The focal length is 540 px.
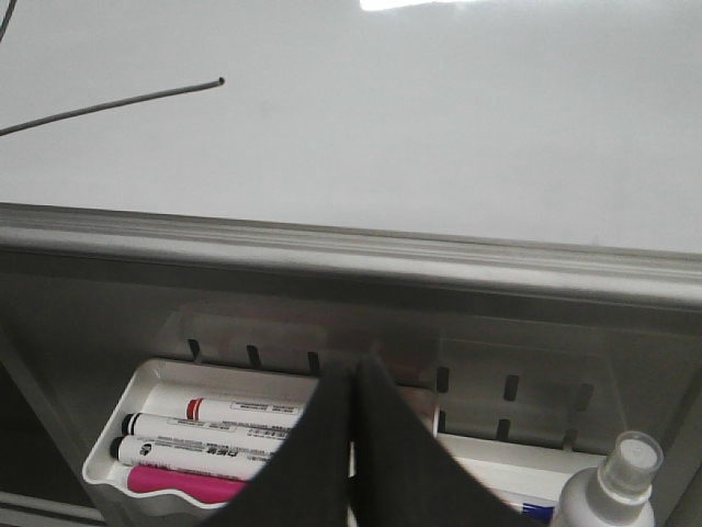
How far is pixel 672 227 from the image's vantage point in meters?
0.22

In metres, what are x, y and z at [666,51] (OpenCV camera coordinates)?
(0.137, -0.088, 0.238)

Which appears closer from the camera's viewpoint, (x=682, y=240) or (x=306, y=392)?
(x=682, y=240)

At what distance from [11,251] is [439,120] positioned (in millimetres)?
222

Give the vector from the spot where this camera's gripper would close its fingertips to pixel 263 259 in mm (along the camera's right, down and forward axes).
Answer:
(-42, -28, 124)

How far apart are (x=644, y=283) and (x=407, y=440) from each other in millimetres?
177

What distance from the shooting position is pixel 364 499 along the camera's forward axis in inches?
3.08

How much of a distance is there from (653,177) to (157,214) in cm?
21.6

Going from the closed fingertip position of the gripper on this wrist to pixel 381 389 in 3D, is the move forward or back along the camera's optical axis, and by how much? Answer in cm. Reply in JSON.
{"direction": "back", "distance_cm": 2.1}

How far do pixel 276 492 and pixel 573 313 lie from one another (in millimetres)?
215

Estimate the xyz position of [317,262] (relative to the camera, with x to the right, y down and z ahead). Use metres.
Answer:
(-0.017, 0.005, 0.241)

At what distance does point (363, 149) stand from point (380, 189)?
0.02 meters

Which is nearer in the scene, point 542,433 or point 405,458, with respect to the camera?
point 405,458

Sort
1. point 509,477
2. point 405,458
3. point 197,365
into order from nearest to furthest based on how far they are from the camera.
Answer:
point 405,458, point 509,477, point 197,365

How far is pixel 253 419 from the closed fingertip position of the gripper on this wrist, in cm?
23.6

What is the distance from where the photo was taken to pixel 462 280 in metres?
0.23

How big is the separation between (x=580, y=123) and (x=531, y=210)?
4.6 cm

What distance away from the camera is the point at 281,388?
35.1cm

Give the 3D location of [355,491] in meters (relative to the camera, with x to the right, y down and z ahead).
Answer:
(0.000, 0.043, 0.096)

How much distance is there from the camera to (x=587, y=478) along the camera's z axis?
263 millimetres

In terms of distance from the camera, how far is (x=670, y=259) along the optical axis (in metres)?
0.21

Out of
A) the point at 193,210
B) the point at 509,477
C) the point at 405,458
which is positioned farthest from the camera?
the point at 509,477

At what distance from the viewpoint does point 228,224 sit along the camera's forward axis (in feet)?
0.81

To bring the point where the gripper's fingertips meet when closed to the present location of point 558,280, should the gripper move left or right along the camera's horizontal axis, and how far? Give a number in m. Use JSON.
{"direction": "right", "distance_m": 0.084}

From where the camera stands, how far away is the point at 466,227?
229 mm

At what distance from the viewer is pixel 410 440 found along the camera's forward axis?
0.263ft
